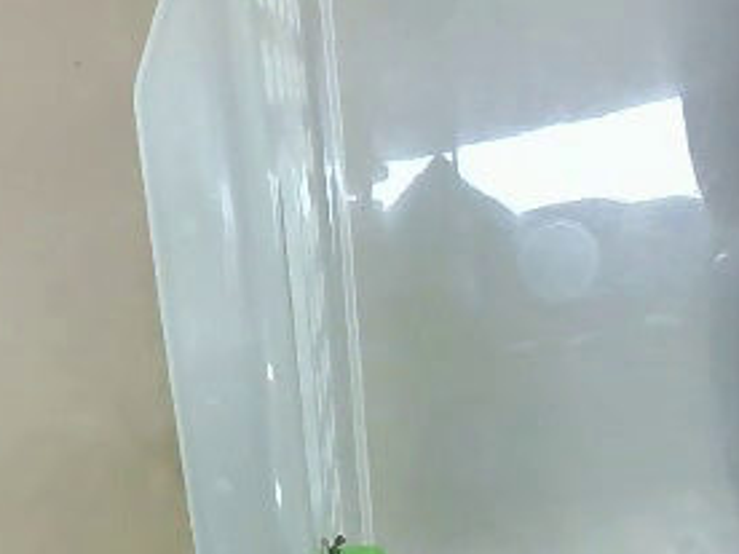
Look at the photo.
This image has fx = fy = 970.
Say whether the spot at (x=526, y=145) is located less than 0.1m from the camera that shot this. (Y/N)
N
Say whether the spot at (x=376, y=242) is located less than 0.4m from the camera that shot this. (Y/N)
Y
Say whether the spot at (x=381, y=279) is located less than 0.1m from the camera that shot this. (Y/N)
N
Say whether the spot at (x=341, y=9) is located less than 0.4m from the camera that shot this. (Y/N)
Y
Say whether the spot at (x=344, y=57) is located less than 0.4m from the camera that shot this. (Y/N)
Y
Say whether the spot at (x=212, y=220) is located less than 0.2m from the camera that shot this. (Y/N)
Y
